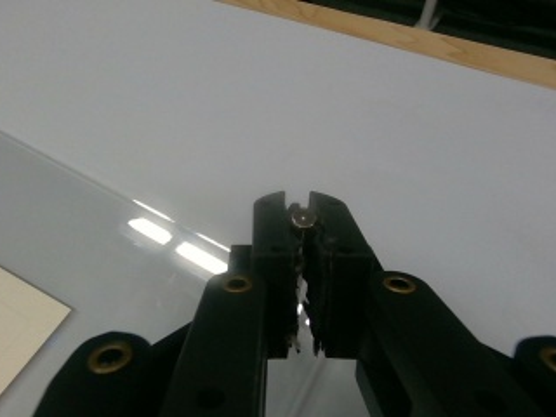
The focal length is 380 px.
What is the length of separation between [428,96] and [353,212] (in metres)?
0.103

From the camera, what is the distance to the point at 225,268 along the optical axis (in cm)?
15.5

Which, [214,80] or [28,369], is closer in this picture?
[28,369]

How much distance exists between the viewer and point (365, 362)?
0.079m

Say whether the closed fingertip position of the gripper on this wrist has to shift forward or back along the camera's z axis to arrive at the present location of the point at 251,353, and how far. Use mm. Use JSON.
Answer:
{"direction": "back", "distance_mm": 56}

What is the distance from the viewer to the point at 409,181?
0.188 m

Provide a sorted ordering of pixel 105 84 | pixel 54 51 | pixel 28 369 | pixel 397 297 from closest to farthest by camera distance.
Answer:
pixel 397 297
pixel 28 369
pixel 105 84
pixel 54 51

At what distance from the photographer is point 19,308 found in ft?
0.465

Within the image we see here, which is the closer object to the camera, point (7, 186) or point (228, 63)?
point (7, 186)

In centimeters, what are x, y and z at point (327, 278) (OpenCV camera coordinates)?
(1.0, 1.5, 8.0)

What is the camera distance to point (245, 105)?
0.222 meters

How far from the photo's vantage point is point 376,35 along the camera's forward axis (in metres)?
0.309

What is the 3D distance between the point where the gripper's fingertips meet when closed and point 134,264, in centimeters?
7.8

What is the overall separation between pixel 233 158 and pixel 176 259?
6.4 centimetres

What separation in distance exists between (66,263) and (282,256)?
119 mm

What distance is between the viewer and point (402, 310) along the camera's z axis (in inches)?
2.63

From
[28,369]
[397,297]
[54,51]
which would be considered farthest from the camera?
[54,51]

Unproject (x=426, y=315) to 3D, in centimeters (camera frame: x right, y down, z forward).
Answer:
(2.5, 1.8, 6.5)

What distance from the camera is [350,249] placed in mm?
80

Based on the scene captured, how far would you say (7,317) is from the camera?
0.139 meters

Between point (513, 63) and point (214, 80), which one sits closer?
point (214, 80)

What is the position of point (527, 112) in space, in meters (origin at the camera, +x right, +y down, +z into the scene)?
(0.142, -0.055, 0.222)

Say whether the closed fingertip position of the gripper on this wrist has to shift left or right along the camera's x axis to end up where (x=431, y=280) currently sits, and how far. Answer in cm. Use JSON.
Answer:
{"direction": "right", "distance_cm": 5.9}

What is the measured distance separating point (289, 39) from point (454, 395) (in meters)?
0.263

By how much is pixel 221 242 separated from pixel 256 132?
72 mm

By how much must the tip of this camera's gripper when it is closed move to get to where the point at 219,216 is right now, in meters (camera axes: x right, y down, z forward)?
(-0.030, -0.003, 0.059)

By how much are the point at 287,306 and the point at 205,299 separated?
0.020 metres
